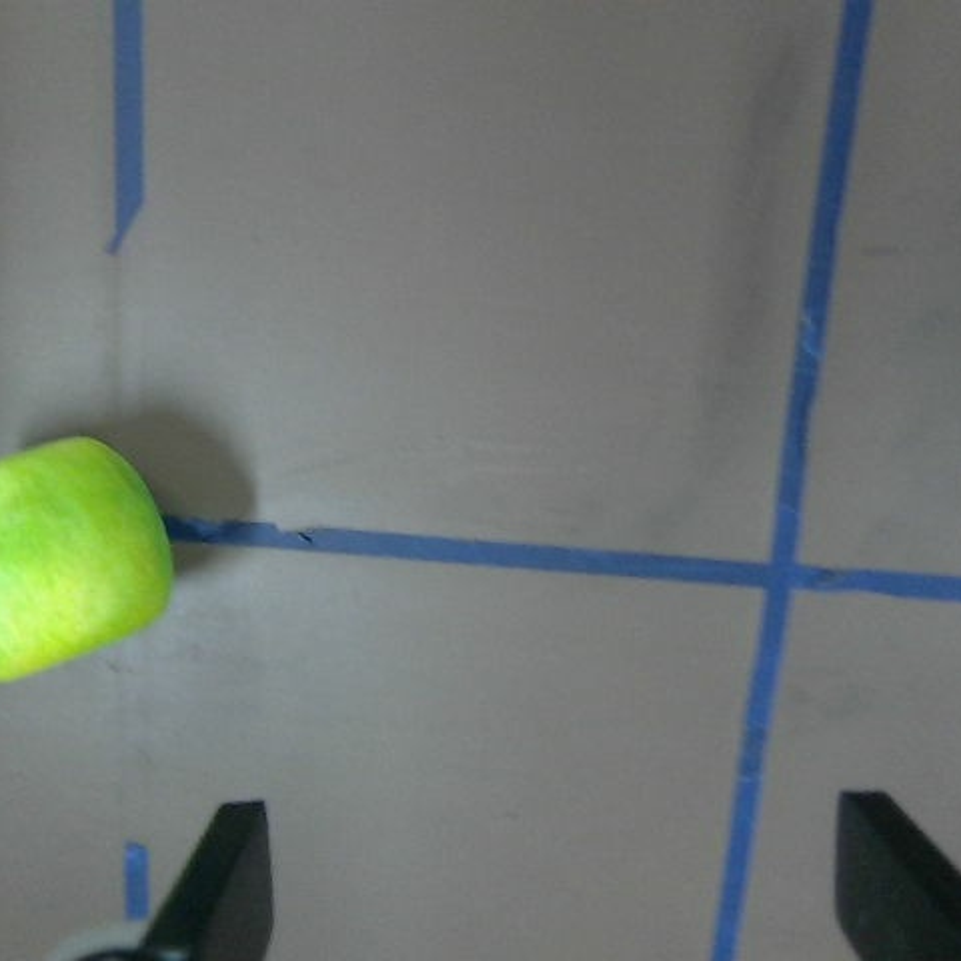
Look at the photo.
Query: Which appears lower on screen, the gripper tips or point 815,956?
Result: In the camera image, point 815,956 appears lower than the gripper tips.
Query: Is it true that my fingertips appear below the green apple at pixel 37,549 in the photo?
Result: Yes.
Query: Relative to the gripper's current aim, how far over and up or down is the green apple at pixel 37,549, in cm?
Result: Correction is 15.0 centimetres to the left and 2.1 centimetres up.
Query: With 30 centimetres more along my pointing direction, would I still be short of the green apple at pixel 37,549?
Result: no
